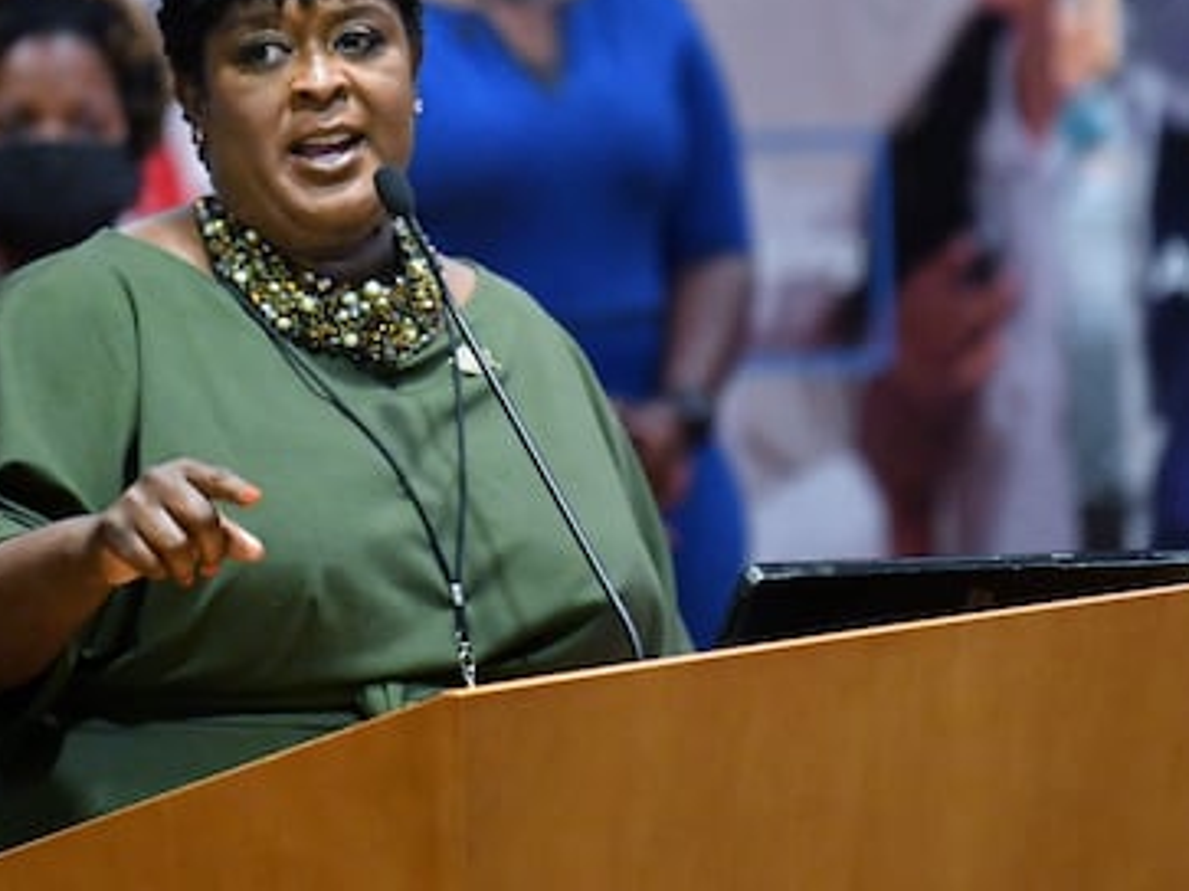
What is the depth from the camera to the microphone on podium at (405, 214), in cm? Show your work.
Opposite edges: (382, 166), (637, 660)
Actual size across the view ≈ 37.8 cm
Size in the image = √((637 - 382)² + (660 - 166)²) = 556 px
Focal length ≈ 6160 px
Depth = focal length × actual size / size in the image = 6160 × 37.8 / 556 = 418.8 cm
